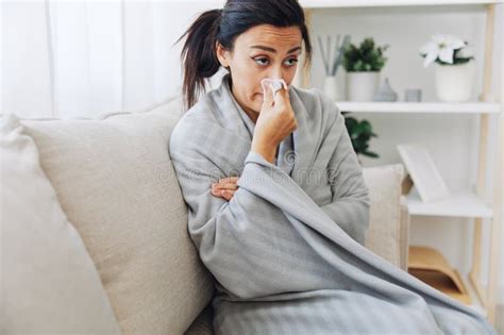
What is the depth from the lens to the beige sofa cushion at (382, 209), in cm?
152.1
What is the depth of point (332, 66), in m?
2.305
